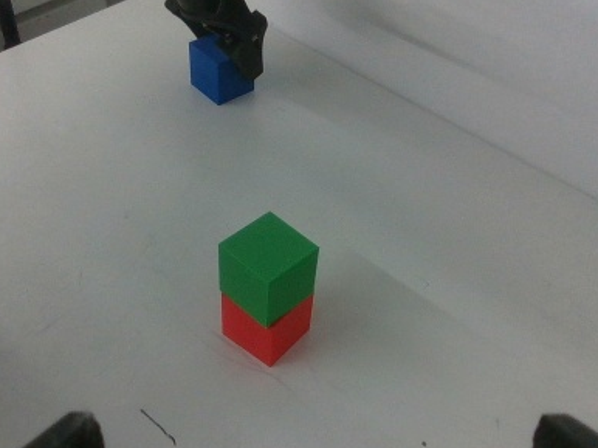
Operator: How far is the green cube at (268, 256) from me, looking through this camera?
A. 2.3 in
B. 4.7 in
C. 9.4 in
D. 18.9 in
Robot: D
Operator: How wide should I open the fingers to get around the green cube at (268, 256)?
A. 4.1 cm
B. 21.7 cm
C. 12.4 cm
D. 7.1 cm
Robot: D
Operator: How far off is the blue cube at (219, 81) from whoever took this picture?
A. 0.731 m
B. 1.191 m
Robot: A
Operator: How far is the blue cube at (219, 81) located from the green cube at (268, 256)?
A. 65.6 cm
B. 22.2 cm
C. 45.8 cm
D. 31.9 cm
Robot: D
